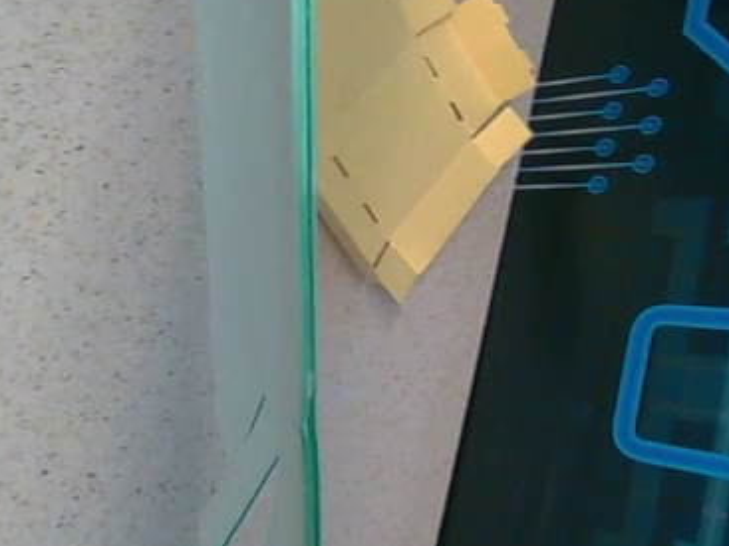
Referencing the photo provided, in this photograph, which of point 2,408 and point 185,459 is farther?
point 185,459

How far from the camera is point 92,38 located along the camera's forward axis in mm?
449

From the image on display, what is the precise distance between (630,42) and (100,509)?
0.63m

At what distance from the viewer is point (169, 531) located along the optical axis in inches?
19.61

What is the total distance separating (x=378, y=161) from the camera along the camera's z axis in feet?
2.06

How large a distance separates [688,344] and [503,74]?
0.918 feet

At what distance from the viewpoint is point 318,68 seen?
58.5cm

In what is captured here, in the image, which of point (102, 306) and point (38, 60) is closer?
point (38, 60)

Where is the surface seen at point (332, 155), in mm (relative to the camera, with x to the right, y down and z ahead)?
(-25, -88, 597)

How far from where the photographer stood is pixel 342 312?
61.7cm

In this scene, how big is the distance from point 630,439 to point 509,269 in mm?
203

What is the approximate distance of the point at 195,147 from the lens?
50.6cm

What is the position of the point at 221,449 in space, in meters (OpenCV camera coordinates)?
(-0.100, 0.123, 0.529)

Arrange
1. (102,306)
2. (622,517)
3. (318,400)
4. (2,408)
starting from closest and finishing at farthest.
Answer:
1. (2,408)
2. (102,306)
3. (318,400)
4. (622,517)

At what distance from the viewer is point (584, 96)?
78.3 centimetres

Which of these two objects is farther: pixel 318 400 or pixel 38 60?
pixel 318 400

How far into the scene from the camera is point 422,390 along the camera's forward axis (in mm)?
698

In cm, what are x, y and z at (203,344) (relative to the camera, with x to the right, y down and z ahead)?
(-10.9, 4.8, 51.5)

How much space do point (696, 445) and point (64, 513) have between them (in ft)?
1.56

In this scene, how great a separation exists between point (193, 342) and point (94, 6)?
21.3cm

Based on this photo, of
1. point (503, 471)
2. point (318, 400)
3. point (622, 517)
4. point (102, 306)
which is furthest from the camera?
point (503, 471)

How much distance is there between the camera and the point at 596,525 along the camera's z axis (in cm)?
65.1

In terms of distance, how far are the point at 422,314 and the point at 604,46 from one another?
0.33 meters
